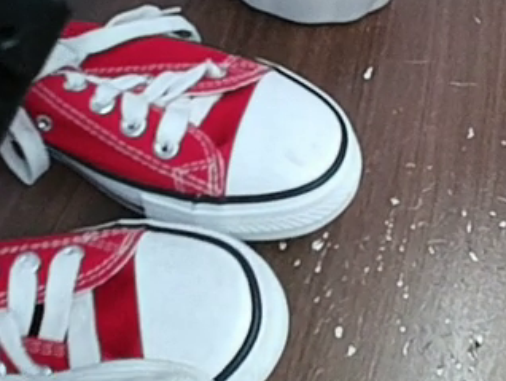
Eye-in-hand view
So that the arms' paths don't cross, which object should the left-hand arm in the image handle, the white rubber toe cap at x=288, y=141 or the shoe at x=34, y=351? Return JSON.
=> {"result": "the shoe"}
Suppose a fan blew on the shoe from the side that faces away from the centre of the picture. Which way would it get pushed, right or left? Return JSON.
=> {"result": "right"}
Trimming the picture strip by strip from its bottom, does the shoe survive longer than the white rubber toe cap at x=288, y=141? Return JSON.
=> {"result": "no"}
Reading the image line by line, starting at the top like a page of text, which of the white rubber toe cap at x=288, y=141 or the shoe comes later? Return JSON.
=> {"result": "the shoe"}
